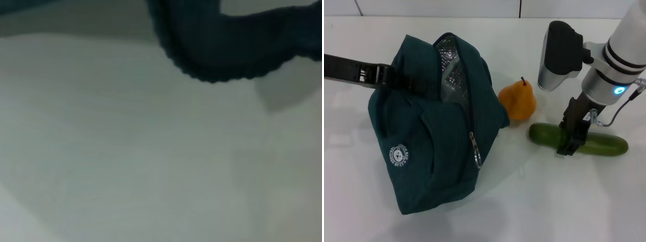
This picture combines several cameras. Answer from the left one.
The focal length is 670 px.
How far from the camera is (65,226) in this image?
0.223 metres

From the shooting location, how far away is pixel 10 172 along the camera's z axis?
0.227 metres

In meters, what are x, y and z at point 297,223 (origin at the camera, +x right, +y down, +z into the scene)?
(0.044, 0.033, 0.220)

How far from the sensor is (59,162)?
0.227 meters

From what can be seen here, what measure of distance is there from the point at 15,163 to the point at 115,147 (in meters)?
0.034

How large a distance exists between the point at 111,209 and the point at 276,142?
0.195 feet

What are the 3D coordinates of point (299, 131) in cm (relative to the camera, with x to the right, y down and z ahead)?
(4.6, 0.4, 22.6)

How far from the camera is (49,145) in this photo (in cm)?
22.8

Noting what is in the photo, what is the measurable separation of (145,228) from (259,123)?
2.03 inches

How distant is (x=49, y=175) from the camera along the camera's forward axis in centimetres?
22.6

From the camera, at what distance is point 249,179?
0.733 ft

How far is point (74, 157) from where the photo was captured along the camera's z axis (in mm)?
227

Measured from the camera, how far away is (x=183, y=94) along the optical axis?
0.230m

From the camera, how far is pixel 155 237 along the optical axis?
0.221 m

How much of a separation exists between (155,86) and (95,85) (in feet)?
0.068

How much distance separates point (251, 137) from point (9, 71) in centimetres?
8.6

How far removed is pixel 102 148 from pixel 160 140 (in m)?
0.020

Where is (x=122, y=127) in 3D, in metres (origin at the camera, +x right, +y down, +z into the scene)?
(-0.013, 0.002, 0.229)
